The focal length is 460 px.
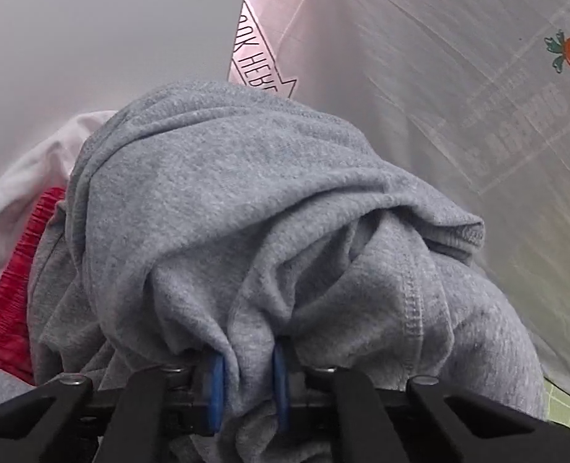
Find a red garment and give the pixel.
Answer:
(17, 284)

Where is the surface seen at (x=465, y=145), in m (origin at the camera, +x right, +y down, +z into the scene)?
(0.174, -0.082, 0.416)

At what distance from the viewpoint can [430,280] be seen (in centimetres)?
13.1

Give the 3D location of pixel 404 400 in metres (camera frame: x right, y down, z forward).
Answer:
(0.025, 0.035, 0.090)

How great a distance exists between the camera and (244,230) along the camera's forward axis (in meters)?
0.130

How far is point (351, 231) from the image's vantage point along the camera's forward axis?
5.37 inches

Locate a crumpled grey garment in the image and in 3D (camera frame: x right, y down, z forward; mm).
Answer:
[252,222], at (-9, -2, 128)

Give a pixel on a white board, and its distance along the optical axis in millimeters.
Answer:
[5,6], 193 millimeters

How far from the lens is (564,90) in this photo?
1.107 feet

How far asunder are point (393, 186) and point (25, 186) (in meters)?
0.231

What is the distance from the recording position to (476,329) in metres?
0.127

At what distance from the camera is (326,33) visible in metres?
0.415

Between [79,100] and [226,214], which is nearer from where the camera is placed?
[226,214]

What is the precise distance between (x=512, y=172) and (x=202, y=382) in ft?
1.280

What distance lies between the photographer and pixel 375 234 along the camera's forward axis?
0.137 m

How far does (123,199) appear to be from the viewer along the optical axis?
0.135 meters

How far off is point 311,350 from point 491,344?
54 mm

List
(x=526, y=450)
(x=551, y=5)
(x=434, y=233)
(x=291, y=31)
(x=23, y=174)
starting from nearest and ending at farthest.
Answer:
(x=526, y=450) → (x=434, y=233) → (x=23, y=174) → (x=551, y=5) → (x=291, y=31)

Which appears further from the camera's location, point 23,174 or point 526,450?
point 23,174

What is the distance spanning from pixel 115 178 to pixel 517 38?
36.0cm
